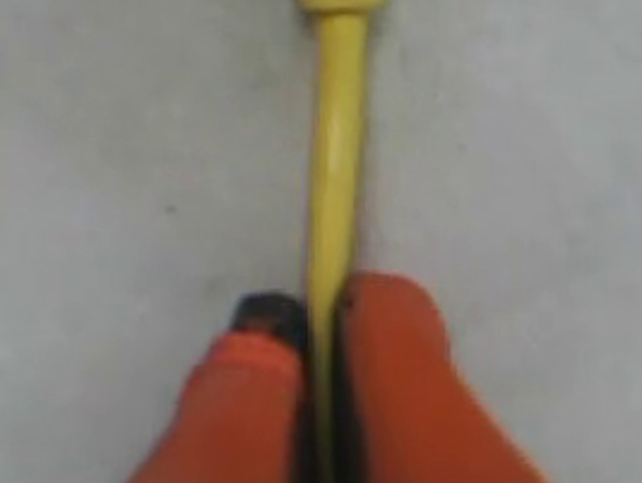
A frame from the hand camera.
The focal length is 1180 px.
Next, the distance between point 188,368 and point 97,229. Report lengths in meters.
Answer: 0.019 m.
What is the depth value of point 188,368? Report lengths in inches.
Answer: 5.3 in.
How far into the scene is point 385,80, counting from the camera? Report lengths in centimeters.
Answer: 12.7 cm.
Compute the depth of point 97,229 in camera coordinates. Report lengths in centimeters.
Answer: 12.9 cm.
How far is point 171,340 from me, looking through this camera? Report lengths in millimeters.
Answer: 134 mm.
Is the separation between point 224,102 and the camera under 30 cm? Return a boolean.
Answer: True
